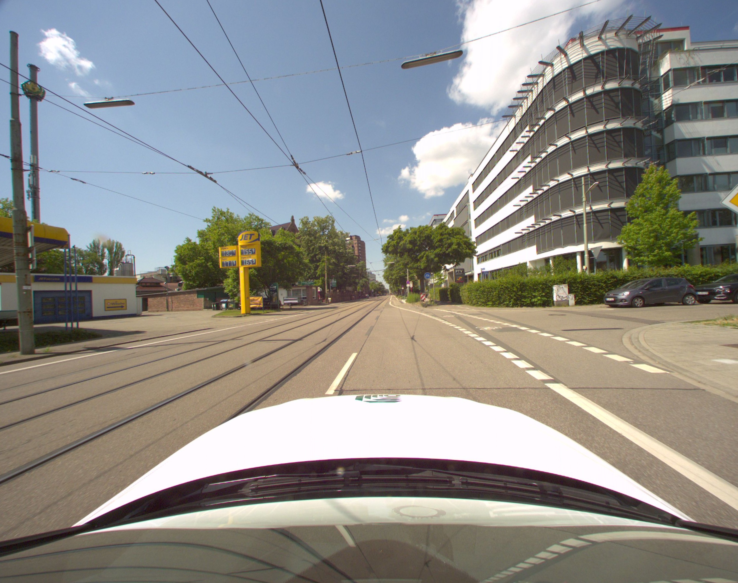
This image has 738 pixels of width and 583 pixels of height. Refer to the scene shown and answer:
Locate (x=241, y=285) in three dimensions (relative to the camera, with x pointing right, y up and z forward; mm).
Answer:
(-12635, 430, 26344)

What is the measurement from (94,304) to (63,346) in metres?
23.7

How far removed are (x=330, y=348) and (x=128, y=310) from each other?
34.8 meters

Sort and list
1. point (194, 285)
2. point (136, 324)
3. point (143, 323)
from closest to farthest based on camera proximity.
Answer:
point (136, 324)
point (143, 323)
point (194, 285)

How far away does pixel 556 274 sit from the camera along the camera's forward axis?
17851 mm

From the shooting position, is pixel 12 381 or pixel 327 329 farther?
pixel 327 329

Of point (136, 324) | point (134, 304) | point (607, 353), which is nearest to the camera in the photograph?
point (607, 353)

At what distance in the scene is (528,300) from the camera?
18.2m

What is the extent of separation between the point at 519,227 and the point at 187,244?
4856 cm

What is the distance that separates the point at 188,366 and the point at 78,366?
3553mm

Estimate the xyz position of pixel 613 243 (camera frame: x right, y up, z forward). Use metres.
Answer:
(18.72, 3.55, 21.58)

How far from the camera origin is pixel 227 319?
78.9ft

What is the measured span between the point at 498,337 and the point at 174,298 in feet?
167

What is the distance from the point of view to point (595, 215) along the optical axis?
22094mm

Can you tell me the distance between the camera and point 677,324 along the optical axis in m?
8.52

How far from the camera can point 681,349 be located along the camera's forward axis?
5802 millimetres

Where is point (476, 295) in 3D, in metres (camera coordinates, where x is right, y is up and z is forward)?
(8.21, -0.48, 22.12)

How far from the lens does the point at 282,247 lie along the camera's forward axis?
35.3 meters

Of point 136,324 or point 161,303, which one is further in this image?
point 161,303

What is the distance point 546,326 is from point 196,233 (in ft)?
183

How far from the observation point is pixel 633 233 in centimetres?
1965

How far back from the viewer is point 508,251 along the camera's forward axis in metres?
35.0

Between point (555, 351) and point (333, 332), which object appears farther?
point (333, 332)
